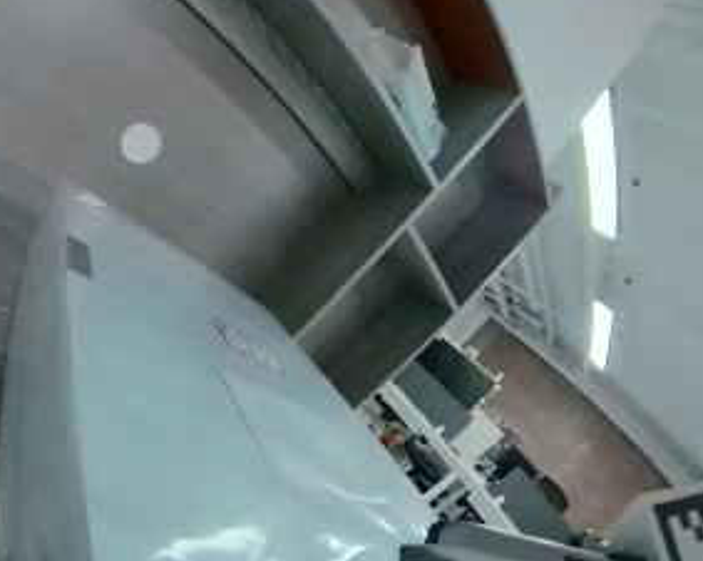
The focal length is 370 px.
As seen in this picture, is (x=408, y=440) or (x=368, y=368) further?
(x=408, y=440)

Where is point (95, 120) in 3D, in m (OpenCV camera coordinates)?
(-0.277, -0.207, 0.372)

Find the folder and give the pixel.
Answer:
(160, 497)

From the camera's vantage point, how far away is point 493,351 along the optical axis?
18.346 feet

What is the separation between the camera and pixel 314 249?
60.4 cm

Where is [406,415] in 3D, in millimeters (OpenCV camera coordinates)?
(424, 935, 2670)

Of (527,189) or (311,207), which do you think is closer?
(311,207)

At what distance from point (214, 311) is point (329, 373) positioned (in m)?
0.624

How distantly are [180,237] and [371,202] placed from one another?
286 mm

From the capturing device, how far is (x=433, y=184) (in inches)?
21.36

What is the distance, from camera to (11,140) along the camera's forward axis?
31.6 centimetres

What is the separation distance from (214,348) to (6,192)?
0.297 m

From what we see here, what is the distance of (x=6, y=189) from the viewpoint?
251 millimetres

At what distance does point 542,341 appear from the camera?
17.548ft

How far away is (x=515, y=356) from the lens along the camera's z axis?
214.18 inches

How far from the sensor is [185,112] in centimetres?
43.4

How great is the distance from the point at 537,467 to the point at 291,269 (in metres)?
5.141

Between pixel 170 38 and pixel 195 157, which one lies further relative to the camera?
pixel 195 157
